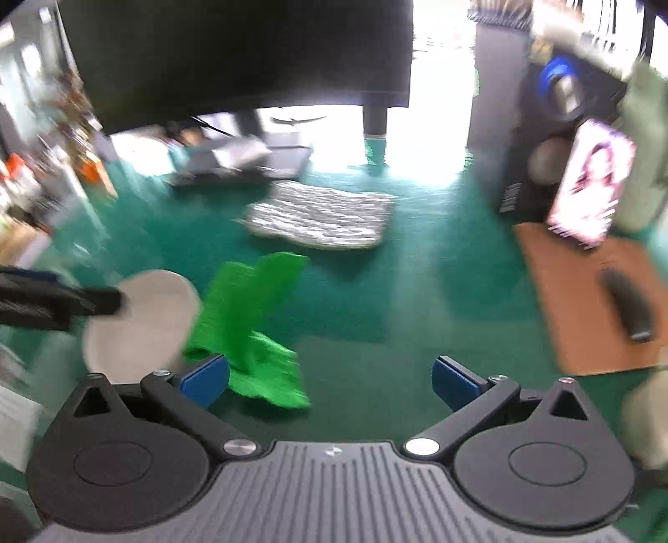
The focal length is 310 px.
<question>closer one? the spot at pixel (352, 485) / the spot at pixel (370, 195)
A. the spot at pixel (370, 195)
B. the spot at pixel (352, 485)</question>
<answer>B</answer>
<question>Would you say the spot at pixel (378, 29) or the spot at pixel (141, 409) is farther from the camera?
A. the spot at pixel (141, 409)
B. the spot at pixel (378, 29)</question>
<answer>B</answer>
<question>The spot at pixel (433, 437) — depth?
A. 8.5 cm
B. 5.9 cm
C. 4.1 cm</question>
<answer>B</answer>
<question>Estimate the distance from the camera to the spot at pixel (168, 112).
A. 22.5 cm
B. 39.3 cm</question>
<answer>B</answer>
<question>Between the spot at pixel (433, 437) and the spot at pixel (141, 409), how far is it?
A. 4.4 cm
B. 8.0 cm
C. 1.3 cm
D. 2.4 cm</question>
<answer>B</answer>
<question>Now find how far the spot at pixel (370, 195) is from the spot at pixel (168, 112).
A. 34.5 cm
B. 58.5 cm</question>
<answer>A</answer>
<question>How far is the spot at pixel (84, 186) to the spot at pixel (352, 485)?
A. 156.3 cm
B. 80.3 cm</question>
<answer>B</answer>
